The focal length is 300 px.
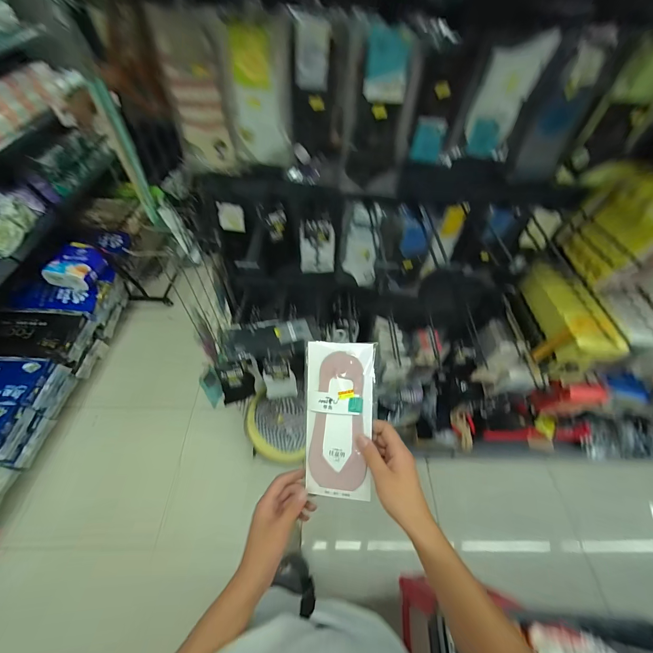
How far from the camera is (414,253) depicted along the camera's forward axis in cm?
77.3

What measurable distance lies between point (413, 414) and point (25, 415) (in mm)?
1797

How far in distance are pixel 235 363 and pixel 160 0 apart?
2.269ft

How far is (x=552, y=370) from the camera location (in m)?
0.905

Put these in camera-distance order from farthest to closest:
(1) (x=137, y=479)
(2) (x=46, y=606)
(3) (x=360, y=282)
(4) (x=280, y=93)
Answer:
(1) (x=137, y=479) > (2) (x=46, y=606) > (3) (x=360, y=282) > (4) (x=280, y=93)

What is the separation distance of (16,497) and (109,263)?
131.8 cm

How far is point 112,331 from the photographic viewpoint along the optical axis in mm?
1917

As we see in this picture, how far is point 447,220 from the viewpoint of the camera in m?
0.788

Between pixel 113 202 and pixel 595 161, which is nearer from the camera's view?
pixel 595 161

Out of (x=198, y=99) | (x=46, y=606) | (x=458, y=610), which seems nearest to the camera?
(x=458, y=610)

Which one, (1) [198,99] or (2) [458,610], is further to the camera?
(1) [198,99]

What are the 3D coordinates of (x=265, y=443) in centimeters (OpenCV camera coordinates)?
(-28.1, 53.8, 136.0)

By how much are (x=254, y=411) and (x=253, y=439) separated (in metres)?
0.128

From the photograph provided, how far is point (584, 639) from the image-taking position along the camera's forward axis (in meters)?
0.653

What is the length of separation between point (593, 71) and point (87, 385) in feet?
7.979

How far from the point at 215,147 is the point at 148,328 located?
190.3 cm

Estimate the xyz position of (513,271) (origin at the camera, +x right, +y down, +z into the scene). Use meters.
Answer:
(0.579, -0.171, 0.917)

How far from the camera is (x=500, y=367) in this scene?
3.551 feet

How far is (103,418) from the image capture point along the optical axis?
1.823 meters

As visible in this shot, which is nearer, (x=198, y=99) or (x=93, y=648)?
(x=198, y=99)

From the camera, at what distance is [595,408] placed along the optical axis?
121.0 centimetres

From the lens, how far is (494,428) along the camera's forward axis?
5.026ft

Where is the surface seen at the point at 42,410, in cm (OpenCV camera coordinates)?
(-138.8, 40.9, 144.7)
